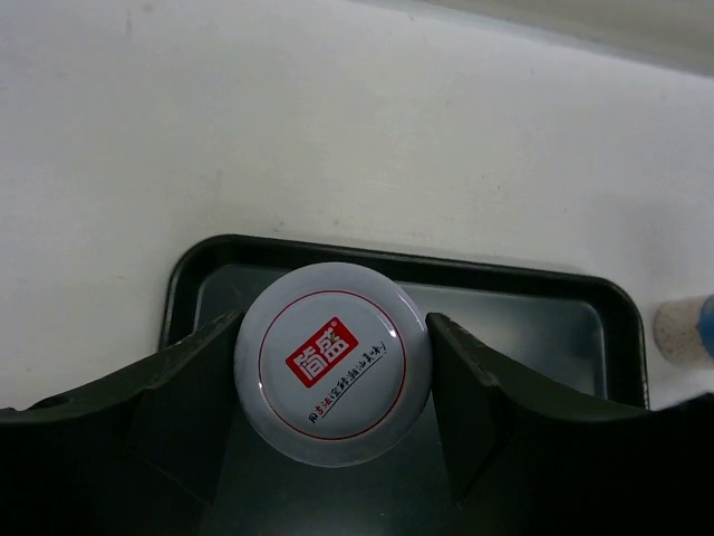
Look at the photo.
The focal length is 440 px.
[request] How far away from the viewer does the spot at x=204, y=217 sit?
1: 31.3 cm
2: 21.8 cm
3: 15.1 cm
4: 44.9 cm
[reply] 1
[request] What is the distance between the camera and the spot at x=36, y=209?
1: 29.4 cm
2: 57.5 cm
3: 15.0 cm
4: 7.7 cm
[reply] 1
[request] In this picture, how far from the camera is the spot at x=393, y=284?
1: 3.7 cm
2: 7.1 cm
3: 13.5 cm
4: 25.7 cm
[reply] 3
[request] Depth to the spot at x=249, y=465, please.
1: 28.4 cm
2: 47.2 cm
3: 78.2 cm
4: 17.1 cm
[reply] 1
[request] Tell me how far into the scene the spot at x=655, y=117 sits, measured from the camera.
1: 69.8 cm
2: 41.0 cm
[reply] 2
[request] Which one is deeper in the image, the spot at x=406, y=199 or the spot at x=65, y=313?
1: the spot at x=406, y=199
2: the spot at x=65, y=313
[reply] 1
